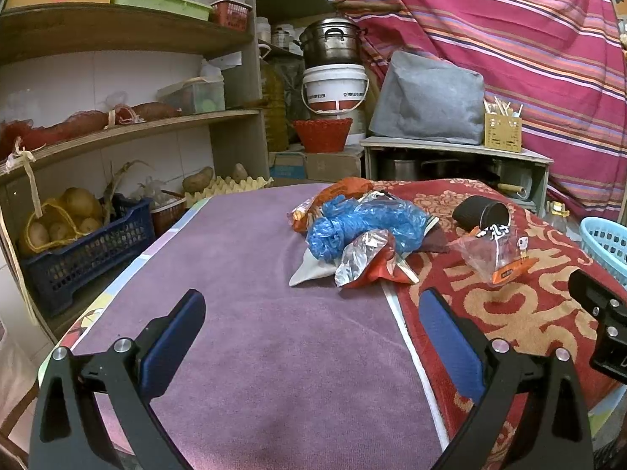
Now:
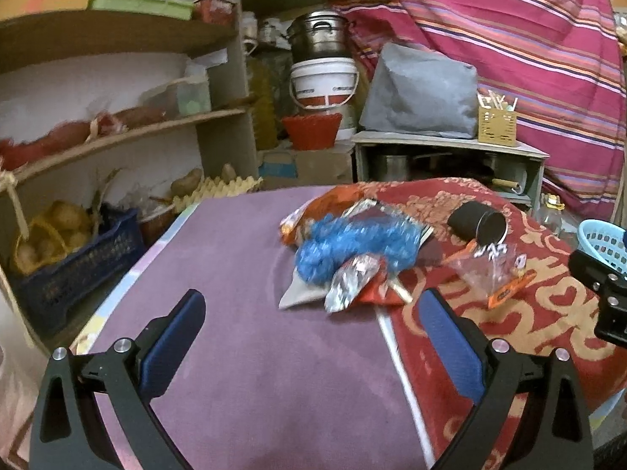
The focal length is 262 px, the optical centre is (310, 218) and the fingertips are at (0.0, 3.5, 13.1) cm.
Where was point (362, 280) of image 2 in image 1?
[370, 256]
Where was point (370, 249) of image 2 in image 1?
[379, 227]
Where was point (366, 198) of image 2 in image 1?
[374, 191]
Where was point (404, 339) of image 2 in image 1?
[411, 316]
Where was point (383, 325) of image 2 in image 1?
[391, 301]
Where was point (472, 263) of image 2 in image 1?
[477, 249]
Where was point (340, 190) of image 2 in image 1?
[349, 181]
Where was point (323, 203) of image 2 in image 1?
[334, 193]
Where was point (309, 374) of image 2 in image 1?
[318, 344]
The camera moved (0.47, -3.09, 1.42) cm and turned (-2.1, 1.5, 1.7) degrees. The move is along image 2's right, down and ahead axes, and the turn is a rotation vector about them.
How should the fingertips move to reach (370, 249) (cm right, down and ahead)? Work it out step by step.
Match in image 1: (379, 227)
Lens distortion: small
Corrected for the turn = (379, 227) rotated by (2.1, -1.5, -1.7) degrees = (372, 215)
Parallax in y = 215 - 249 = -34 px
Pixels from centre = 215 - 218 = -3 px
Depth = (focal length * move down - pixels from centre * move ahead) / parallax = (262 * (-3.09) - (-3) * 1.42) / (-34) = (-809.58 - (-4.26)) / (-34) = -805.32 / (-34) = 23.7 cm
Right of the camera: about 5.6 cm
Down from the camera: about 2.8 cm
From the fingertips = (right, down, depth) - fingertips = (5.6, 2.8, 23.7) - (0.0, 3.5, 13.1) = (5.6, -0.7, 10.6) cm
Between the fingers? no
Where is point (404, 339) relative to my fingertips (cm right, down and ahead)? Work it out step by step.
Match in image 1: (411, 316)
Lens distortion: too large to triangulate
Estimated depth: about 20.5 cm
Right of the camera: about 8.4 cm
Down from the camera: about 10.9 cm
From the fingertips = (right, down, depth) - fingertips = (8.4, 10.9, 20.5) - (0.0, 3.5, 13.1) = (8.4, 7.4, 7.4) cm
Between the fingers? no
